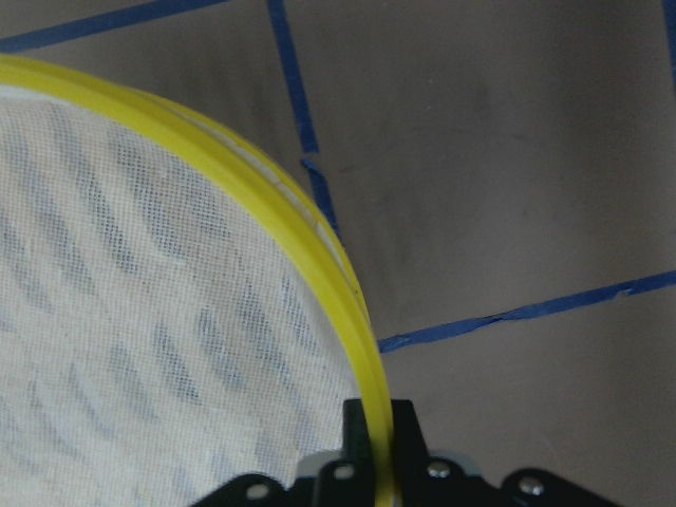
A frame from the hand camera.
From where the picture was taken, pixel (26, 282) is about 0.172 m away.
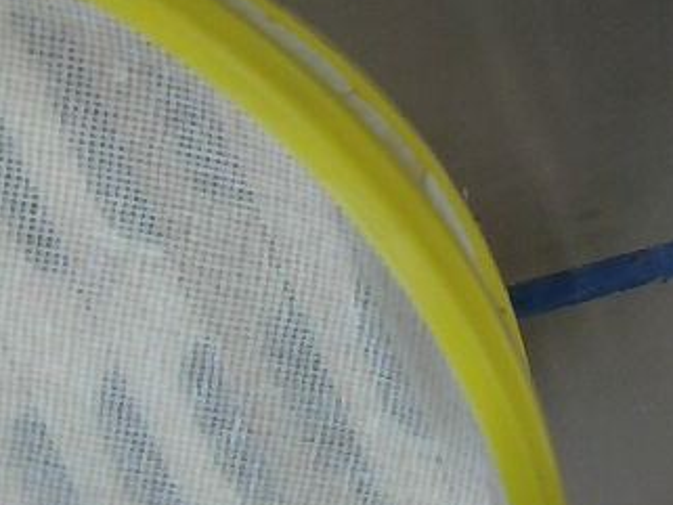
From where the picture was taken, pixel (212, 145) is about 0.154 m away.
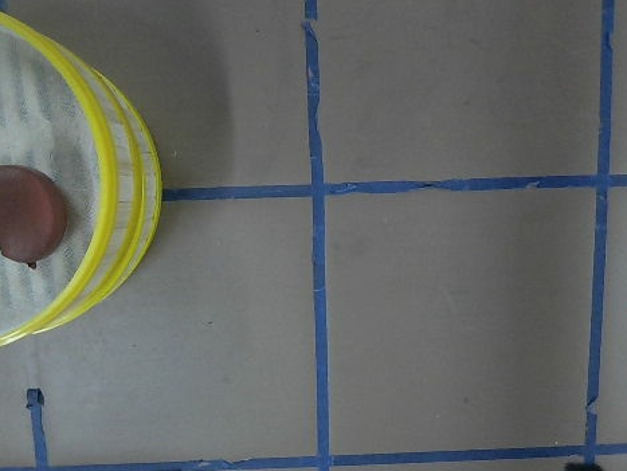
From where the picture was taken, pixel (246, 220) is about 0.520 m away.
